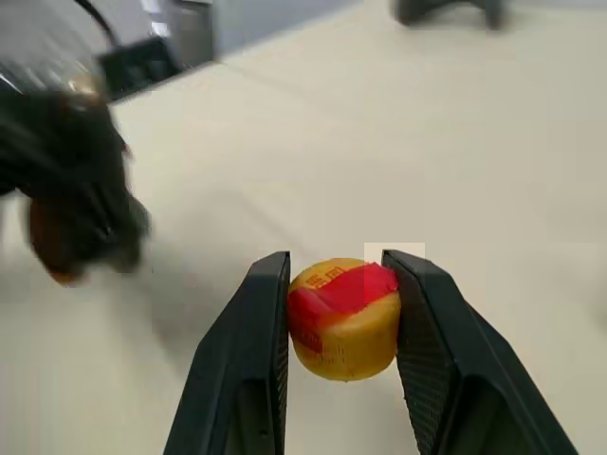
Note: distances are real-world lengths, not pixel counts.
distance from pixel <402, 317> to pixel <240, 326>? Roughly is fine.
Approximately 4 cm
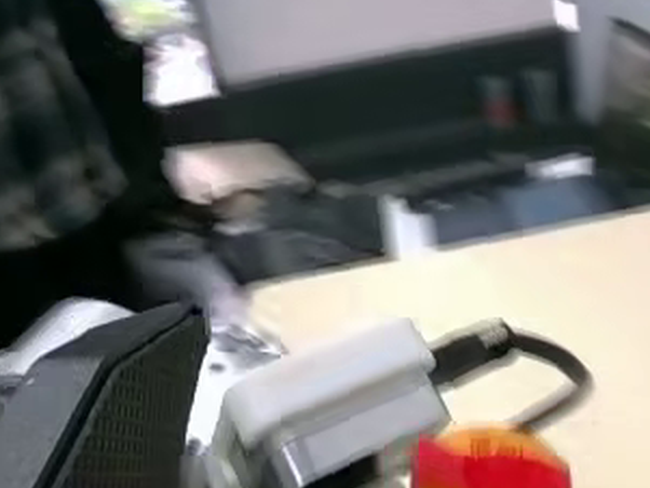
distance from pixel <370, 381> to pixel <124, 340>? Roughly is fine.
Approximately 11 cm
